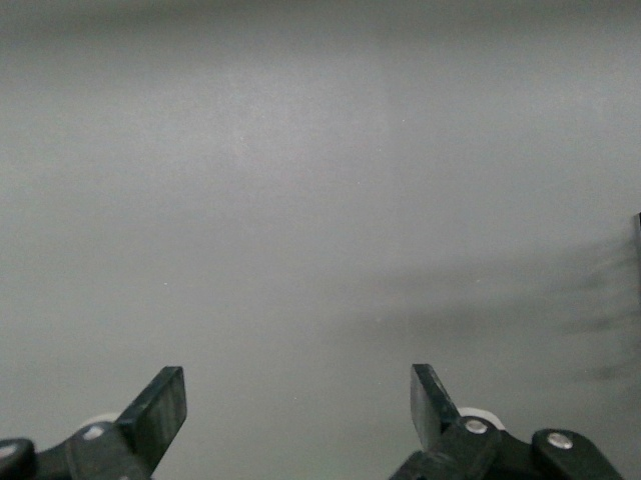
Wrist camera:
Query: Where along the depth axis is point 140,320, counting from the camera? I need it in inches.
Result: Depth: 23.8 in.
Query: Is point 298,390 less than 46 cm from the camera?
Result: No.
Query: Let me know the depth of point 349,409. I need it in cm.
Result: About 61.3 cm.
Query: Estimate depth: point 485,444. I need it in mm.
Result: 97 mm, roughly.
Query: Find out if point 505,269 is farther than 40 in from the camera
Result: No.
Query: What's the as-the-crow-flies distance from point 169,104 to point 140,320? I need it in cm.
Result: That's roughly 33.1 cm.
